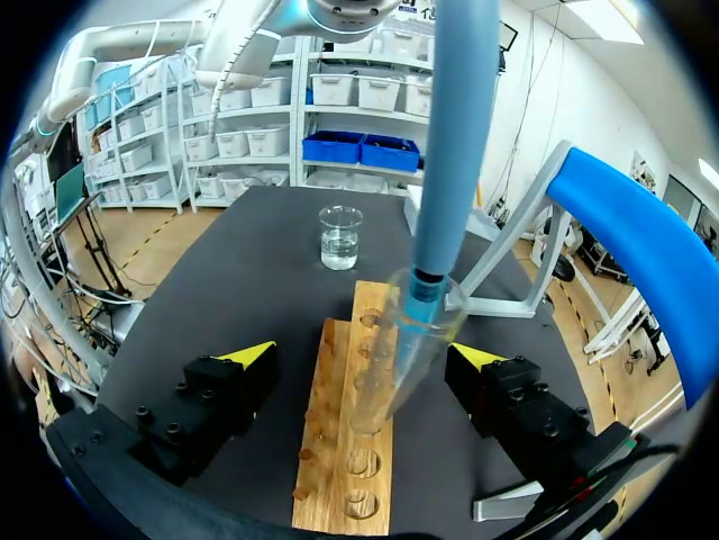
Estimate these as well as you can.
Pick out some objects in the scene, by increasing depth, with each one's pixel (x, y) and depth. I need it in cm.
1. white storage bin: [374, 92], 125.5 cm
2. white storage bin: [418, 96], 126.1 cm
3. white storage bin: [328, 89], 127.1 cm
4. white storage bin: [201, 100], 130.3 cm
5. white storage bin: [272, 91], 132.6 cm
6. white storage bin: [238, 99], 134.9 cm
7. white metal shelf: [399, 116], 137.7 cm
8. blue storage bin: [324, 145], 150.2 cm
9. blue storage bin: [388, 152], 150.3 cm
10. white storage bin: [197, 149], 153.0 cm
11. white storage bin: [270, 141], 154.5 cm
12. white storage bin: [234, 144], 155.5 cm
13. white storage bin: [210, 187], 183.7 cm
14. white metal shelf: [411, 177], 207.2 cm

